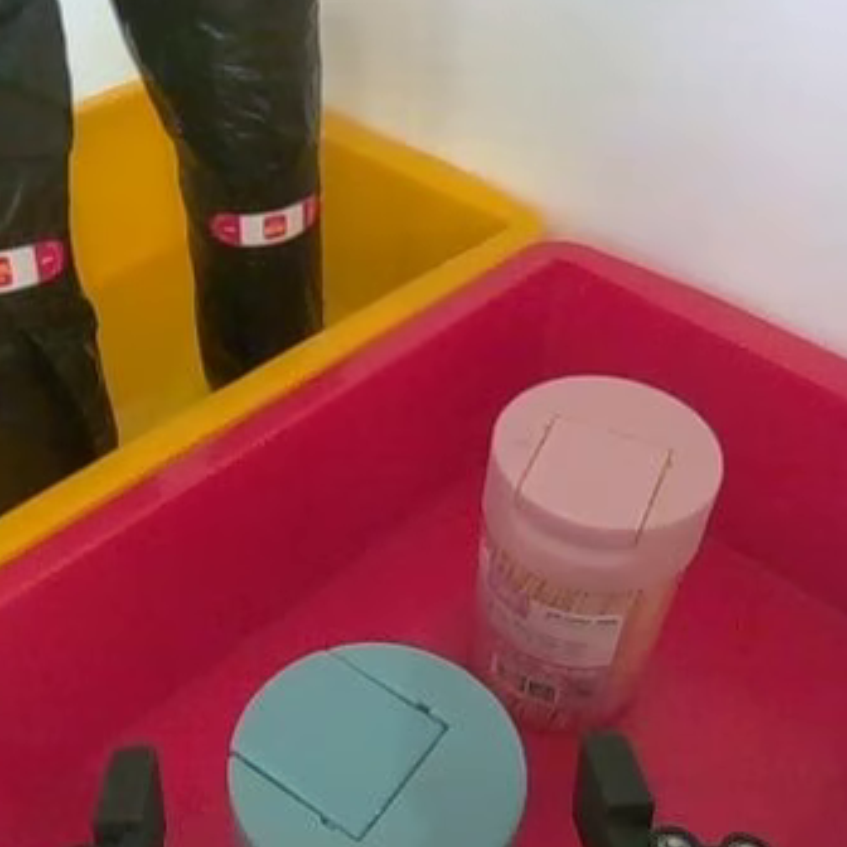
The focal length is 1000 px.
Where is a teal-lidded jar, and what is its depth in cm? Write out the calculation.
Pixel: (364, 762)
Opposite edges: (228, 781), (525, 781)
Size in pixels = 525 − 228 = 297 px
Actual size ≈ 4.7 cm
Depth = focal length × actual size ÷ size in pixels = 1000 × 4.7 ÷ 297 = 15.8 cm
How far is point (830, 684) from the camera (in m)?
0.261
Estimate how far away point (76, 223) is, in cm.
36.8
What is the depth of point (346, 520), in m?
0.277
